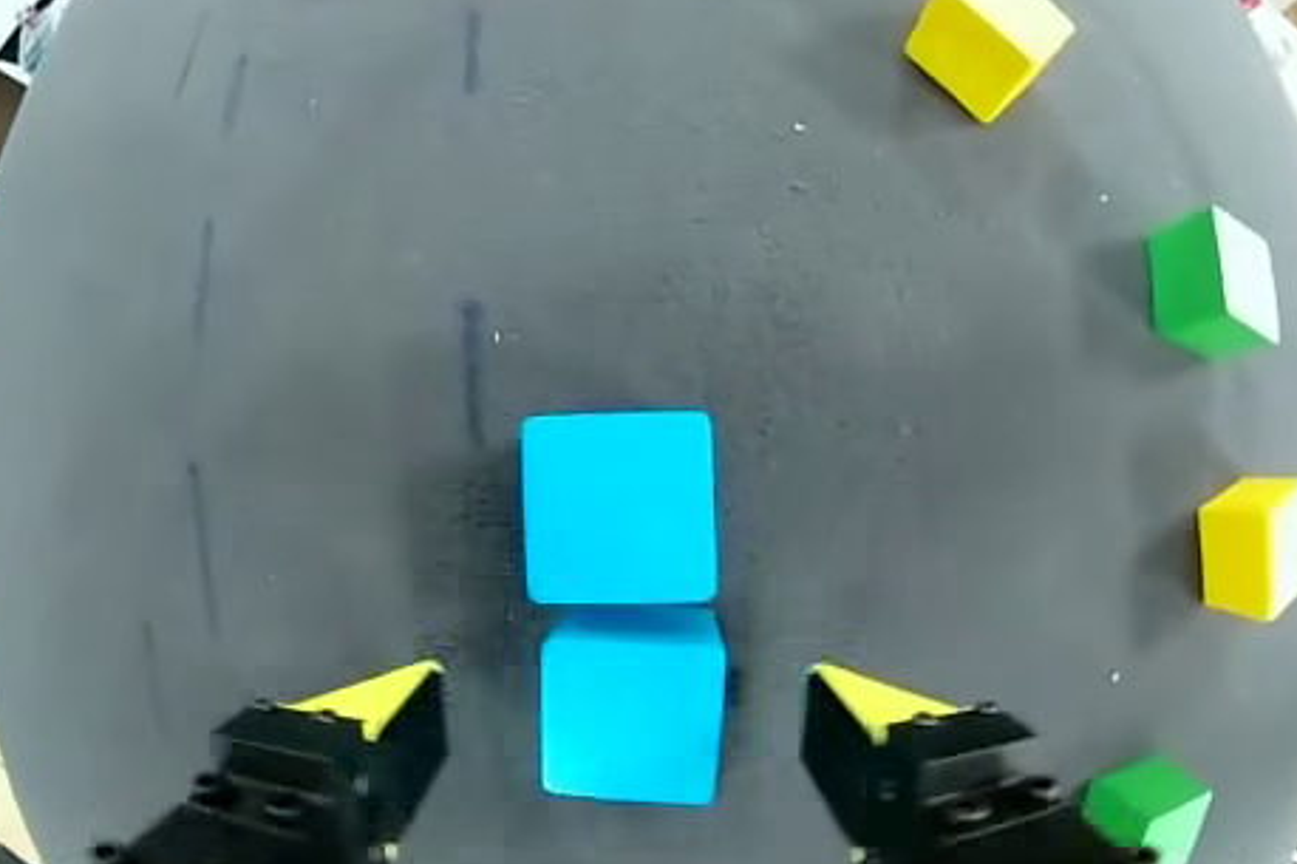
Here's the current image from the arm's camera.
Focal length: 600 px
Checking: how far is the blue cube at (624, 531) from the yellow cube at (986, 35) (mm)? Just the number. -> 135
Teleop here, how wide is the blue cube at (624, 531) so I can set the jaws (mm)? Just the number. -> 30
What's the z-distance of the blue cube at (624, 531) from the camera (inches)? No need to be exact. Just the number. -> 4
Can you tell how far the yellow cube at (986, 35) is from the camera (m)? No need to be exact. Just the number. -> 0.09
